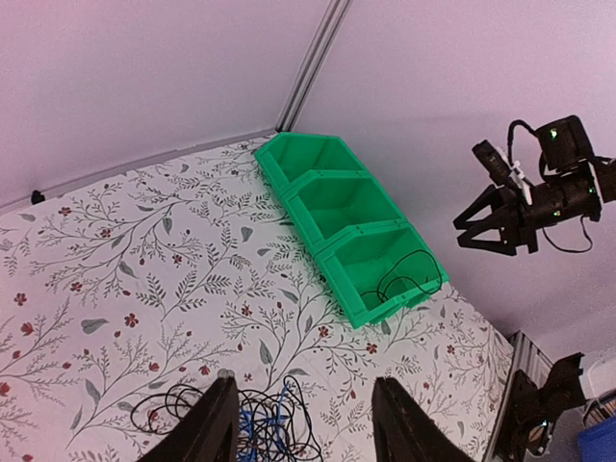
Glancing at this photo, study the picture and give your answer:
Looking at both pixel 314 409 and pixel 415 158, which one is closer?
pixel 314 409

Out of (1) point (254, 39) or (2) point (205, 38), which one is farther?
(1) point (254, 39)

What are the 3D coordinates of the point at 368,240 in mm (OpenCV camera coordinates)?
(94, 20, 486)

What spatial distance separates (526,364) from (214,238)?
2.125 ft

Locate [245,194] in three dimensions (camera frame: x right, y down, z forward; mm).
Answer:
(-100, -54, 546)

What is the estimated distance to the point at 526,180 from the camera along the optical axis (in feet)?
1.117

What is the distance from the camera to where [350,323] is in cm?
41.8

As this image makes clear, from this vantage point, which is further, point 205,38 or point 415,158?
point 415,158

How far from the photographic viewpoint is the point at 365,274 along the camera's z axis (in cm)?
52.4

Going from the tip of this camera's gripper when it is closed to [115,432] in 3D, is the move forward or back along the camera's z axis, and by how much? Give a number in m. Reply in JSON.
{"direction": "forward", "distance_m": 0.144}

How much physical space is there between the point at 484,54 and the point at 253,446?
0.675m

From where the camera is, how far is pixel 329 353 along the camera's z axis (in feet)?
1.317

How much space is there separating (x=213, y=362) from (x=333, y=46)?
642 mm

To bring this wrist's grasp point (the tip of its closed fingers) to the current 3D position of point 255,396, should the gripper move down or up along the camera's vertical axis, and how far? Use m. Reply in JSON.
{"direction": "down", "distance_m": 0.134}

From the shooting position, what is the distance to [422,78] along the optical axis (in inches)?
21.92

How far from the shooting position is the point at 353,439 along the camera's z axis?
0.328m

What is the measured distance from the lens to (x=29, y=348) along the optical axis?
0.804 ft

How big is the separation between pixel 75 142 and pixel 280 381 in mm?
435

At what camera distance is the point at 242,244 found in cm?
46.8

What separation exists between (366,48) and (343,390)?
24.25 inches

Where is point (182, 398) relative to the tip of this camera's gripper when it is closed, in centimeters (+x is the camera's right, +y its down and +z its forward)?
(-12.6, 12.4, 19.5)

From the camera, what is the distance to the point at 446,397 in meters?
0.414

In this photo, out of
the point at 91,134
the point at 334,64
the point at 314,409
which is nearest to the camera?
the point at 314,409

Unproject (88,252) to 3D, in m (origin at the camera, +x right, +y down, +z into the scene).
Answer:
(-0.275, 0.033, 0.354)

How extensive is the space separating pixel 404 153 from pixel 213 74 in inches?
15.74

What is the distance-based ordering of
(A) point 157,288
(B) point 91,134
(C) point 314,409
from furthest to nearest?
(B) point 91,134 > (A) point 157,288 > (C) point 314,409

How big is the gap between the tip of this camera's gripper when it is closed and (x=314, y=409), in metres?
0.294
